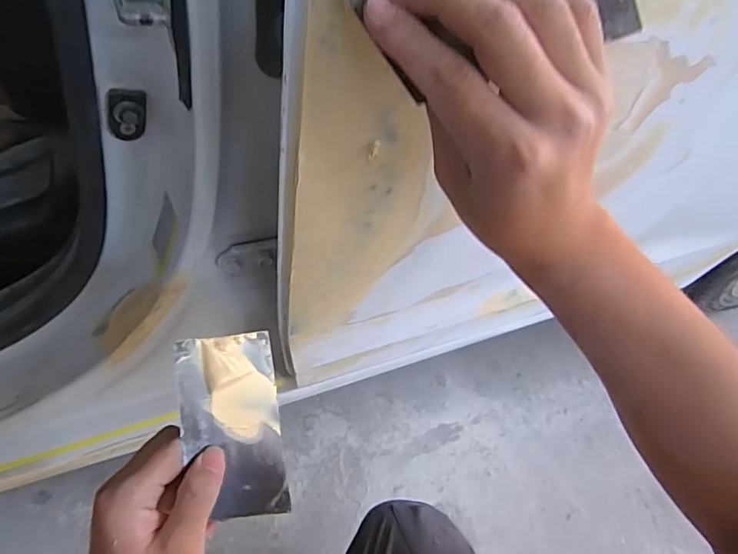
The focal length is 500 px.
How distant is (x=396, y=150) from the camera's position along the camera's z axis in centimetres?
29.6

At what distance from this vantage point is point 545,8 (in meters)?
0.193

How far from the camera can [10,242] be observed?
56.6 centimetres

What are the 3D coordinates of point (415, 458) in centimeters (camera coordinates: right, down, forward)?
(8.3, 32.3, 88.5)

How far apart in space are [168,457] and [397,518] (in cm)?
41.7

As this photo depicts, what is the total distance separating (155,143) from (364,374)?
0.397 m

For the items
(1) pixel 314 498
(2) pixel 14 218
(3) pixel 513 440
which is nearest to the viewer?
(2) pixel 14 218

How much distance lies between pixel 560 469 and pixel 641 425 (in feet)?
2.250

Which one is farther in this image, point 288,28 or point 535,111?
point 288,28

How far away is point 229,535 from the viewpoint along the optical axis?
778 millimetres

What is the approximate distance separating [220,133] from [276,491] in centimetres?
24.7

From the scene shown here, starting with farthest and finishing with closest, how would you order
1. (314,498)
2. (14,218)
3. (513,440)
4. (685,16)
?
(513,440) → (314,498) → (14,218) → (685,16)

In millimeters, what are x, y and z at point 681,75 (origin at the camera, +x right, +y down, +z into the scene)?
(215, -139, 342)

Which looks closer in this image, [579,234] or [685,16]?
[579,234]

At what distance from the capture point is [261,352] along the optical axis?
1.179 feet

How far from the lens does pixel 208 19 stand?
27.1cm

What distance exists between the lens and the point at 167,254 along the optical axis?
440 millimetres

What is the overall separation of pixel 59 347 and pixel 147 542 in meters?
0.342

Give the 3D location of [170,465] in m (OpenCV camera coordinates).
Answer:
(-0.120, 0.114, 0.301)

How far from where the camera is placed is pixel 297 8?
0.223 meters

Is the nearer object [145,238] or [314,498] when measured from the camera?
[145,238]

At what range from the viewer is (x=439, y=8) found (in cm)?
19.6

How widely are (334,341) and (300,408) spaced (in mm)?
428
